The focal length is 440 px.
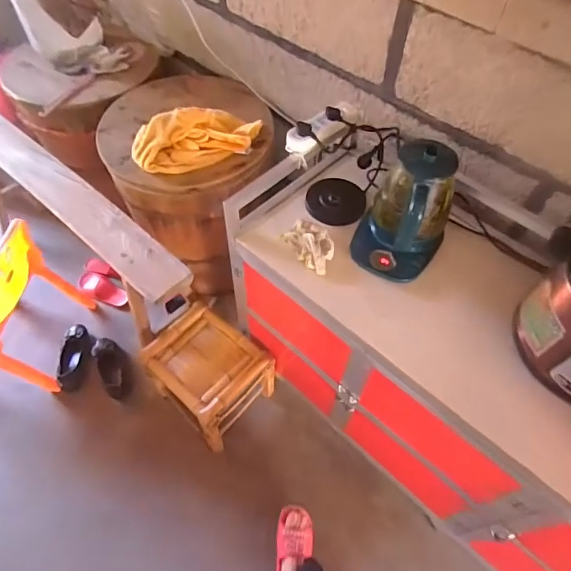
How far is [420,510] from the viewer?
4.226ft

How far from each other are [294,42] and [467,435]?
1.048 metres

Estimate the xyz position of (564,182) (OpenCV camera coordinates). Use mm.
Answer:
(593, -219, 930)

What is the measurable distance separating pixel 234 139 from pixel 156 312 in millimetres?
583

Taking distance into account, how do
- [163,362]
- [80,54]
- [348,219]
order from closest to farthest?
1. [348,219]
2. [163,362]
3. [80,54]

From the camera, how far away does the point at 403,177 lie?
83.1cm

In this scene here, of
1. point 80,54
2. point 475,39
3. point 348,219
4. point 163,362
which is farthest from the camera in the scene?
point 80,54

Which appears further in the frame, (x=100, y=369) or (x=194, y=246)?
(x=100, y=369)

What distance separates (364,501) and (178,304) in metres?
0.859

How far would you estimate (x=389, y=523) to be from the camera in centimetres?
131.0

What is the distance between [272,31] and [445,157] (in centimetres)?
66.6

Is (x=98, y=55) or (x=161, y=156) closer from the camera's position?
(x=161, y=156)

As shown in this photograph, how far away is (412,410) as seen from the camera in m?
1.066

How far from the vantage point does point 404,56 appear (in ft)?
3.220

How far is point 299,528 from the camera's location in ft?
3.996

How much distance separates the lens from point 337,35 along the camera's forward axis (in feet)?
3.545

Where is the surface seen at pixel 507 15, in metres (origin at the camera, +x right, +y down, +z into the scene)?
(0.387, -0.471, 0.762)

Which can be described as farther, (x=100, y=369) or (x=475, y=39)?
(x=100, y=369)

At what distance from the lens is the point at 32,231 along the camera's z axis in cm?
180.5

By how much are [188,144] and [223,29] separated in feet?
1.470

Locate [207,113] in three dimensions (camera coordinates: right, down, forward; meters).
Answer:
(-0.222, -0.489, 1.243)

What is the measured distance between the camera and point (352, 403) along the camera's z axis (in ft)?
3.484

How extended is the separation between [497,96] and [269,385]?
1.029m
